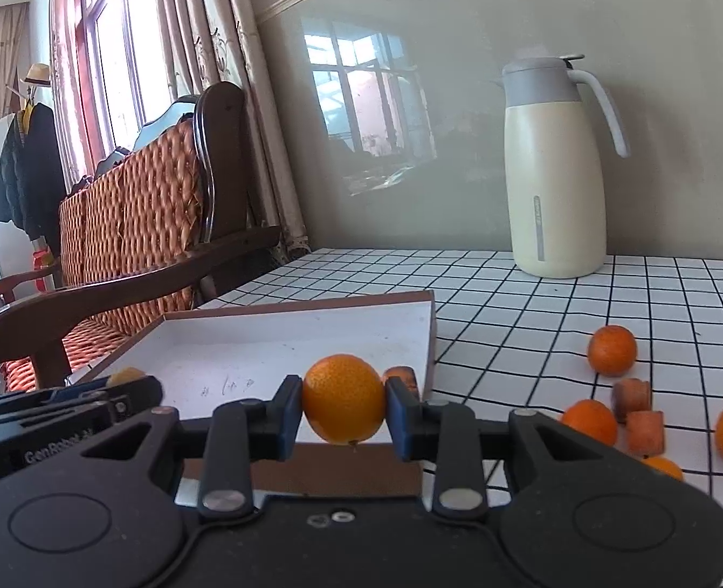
> From the camera, how far is the kumquat seen at 344,397?
12.1 centimetres
> Point 572,144 and point 124,208: which one is nearer to the camera?
point 572,144
> What distance separates point 351,134 from the camera?
73.1 centimetres
> Point 123,262 — depth?
103.8 centimetres
> How far off is point 342,190 from whoever took this picture?
79.5 centimetres
> Check whether the distance from the camera to point 501,5 is below 100 centimetres. True or false?
true
> Is point 367,349 less than 60 centimetres out from the lens? True or false?
true
